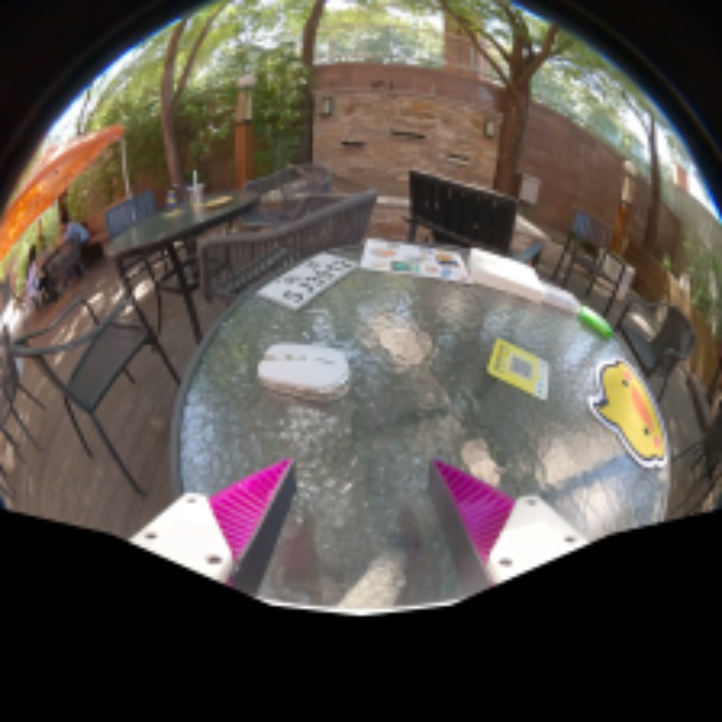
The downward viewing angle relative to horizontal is 44 deg.
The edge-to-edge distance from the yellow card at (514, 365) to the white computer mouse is 0.17m.
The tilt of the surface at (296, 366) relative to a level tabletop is 8 deg.
